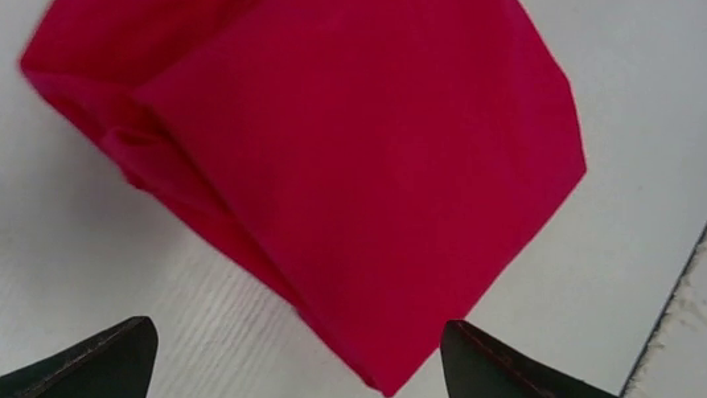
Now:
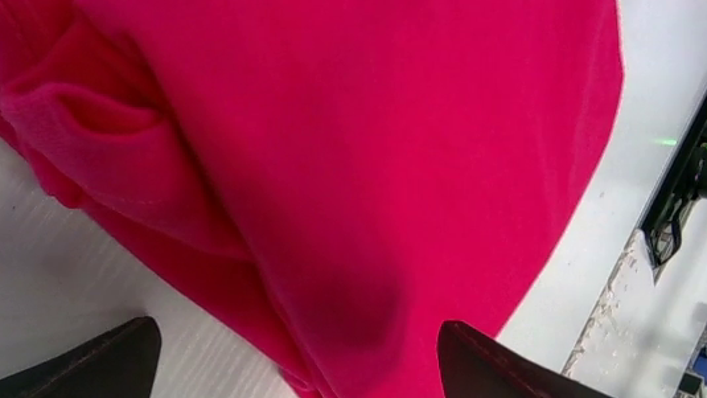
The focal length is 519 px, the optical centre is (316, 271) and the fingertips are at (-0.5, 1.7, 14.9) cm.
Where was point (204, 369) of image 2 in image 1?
[244, 306]
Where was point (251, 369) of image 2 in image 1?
[280, 312]
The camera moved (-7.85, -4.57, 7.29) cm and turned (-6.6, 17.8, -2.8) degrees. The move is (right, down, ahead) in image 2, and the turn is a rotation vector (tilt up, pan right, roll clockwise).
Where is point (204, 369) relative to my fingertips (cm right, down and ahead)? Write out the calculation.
In image 1: (244, 306)
Lens distortion: small
Without the rotation = (244, 306) rotated by (6.6, -17.8, 2.8) degrees = (66, 238)
Shift in x = 66 − 204 = -138 px
Pixels from centre = 66 − 316 = -250 px
Depth = (focal length × move right − pixels from centre × move ahead) ÷ shift = (519 × (-7.85) − (-250) × 7.29) ÷ (-138) = (-4074.15 − (-1822.5)) ÷ (-138) = -2251.65 ÷ (-138) = 16.3 cm
Right of the camera = (x − centre x) × depth ÷ focal length = (204 − 316) × 16.3 ÷ 519 = -3.5 cm
Down from the camera = (y − centre y) × depth ÷ focal length = (369 − 271) × 16.3 ÷ 519 = 3.1 cm
From the fingertips = (right, down, depth) − fingertips = (-3.5, 3.1, 16.3) − (-0.5, 1.7, 14.9) = (-3.0, 1.4, 1.4) cm
Between the fingers? no
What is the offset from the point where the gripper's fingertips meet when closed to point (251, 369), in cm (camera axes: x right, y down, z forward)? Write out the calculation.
In image 1: (280, 312)
Lens distortion: small
Without the rotation = (280, 312) rotated by (6.6, -17.8, 2.8) degrees = (108, 246)
Shift in x = 108 − 251 = -143 px
Pixels from centre = 108 − 316 = -208 px
Depth = (focal length × move right − pixels from centre × move ahead) ÷ shift = (519 × (-7.85) − (-208) × 7.29) ÷ (-143) = (-4074.15 − (-1516.32)) ÷ (-143) = -2557.83 ÷ (-143) = 17.9 cm
Right of the camera = (x − centre x) × depth ÷ focal length = (251 − 316) × 17.9 ÷ 519 = -2.2 cm
Down from the camera = (y − centre y) × depth ÷ focal length = (369 − 271) × 17.9 ÷ 519 = 3.4 cm
From the fingertips = (right, down, depth) − fingertips = (-2.2, 3.4, 17.9) − (-0.5, 1.7, 14.9) = (-1.7, 1.7, 3.0) cm
Between the fingers? no
